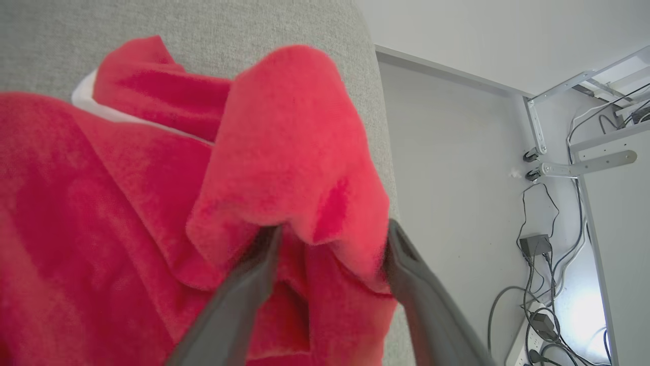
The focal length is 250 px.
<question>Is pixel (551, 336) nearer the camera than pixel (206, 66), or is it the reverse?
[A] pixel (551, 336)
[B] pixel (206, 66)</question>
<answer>[B] pixel (206, 66)</answer>
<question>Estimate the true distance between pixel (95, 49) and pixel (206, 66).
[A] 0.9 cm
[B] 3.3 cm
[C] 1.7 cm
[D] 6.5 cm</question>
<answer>[D] 6.5 cm</answer>
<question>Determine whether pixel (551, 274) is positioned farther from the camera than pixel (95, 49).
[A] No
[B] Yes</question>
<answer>[B] Yes</answer>
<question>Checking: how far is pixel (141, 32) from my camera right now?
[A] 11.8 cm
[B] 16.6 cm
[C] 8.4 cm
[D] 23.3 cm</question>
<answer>[B] 16.6 cm</answer>
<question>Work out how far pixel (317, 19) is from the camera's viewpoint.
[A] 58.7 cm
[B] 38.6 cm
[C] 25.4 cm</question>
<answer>[C] 25.4 cm</answer>
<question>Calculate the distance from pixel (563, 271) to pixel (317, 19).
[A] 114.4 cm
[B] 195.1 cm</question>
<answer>[A] 114.4 cm</answer>
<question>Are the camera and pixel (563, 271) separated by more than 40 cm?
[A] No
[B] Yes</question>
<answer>[B] Yes</answer>
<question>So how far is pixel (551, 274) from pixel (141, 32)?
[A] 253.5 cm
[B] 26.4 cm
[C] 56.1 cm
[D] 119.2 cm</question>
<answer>[D] 119.2 cm</answer>
